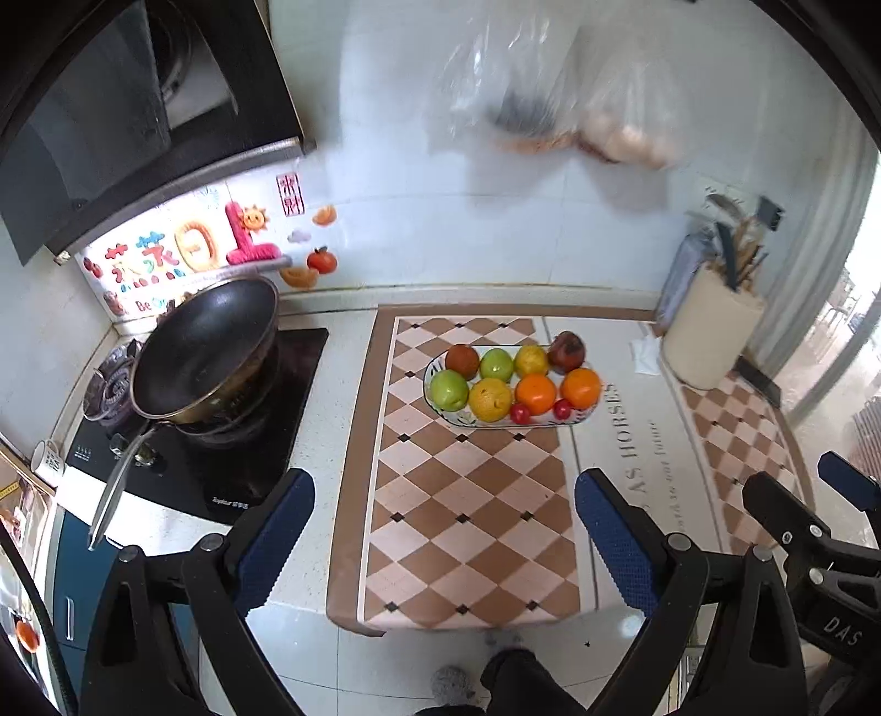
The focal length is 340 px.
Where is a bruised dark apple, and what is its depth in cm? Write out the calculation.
Location: (567, 349)
Edge pixels: (555, 338), (578, 367)
Apparent size = sqrt((578 - 555)^2 + (367 - 338)^2) = 37 px
Real size ≈ 5.7 cm
Depth = focal length * real size / apparent size = 340 * 5.7 / 37 = 52.4 cm
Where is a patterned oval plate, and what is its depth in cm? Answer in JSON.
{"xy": [463, 418], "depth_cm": 48.8}
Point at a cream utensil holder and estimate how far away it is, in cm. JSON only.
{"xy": [714, 324], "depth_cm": 42.9}
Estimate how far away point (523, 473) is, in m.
0.442
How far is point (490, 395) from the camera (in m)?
0.450
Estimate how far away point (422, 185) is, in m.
0.492
